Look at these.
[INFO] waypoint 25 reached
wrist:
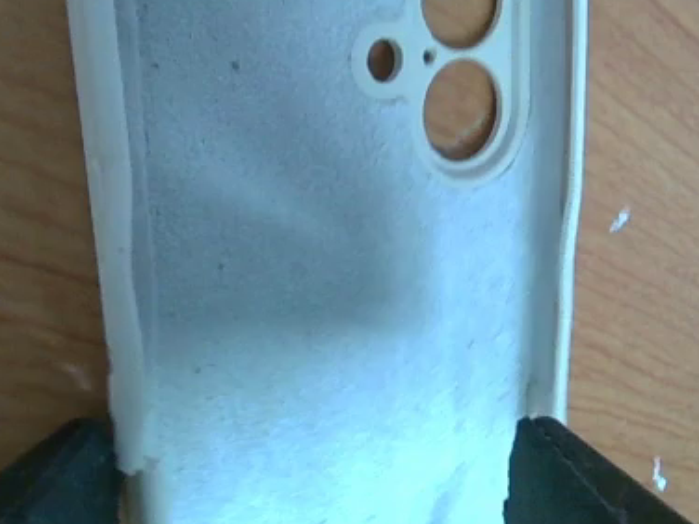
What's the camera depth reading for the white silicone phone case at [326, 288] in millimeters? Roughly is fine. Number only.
107
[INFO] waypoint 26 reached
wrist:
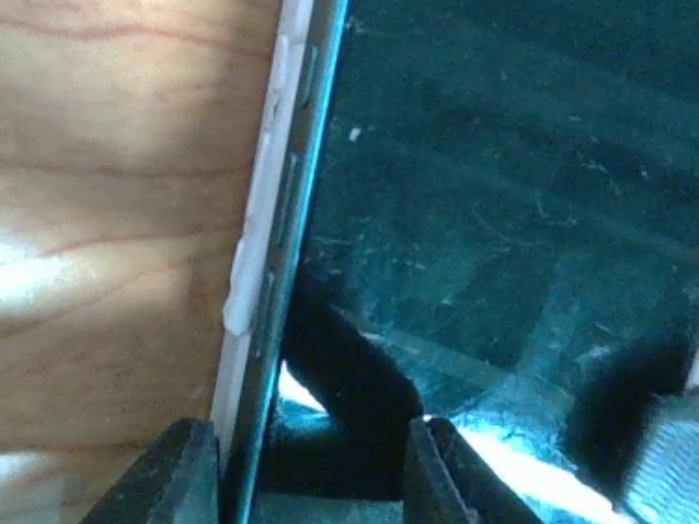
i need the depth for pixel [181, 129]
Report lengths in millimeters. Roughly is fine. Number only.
82
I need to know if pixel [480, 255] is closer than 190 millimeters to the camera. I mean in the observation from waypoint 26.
Yes
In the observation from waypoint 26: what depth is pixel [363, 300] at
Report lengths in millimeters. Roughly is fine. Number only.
94
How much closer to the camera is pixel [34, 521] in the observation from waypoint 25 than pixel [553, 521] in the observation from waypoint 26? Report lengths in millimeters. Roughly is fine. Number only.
46
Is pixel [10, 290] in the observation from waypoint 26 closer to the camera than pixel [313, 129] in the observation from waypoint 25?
Yes
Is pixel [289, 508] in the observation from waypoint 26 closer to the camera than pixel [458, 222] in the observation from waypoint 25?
Yes
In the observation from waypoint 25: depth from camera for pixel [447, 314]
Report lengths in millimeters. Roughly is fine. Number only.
123
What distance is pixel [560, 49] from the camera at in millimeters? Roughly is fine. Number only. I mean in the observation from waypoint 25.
122
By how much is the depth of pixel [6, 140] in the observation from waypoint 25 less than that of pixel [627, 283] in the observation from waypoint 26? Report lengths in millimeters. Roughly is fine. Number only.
29
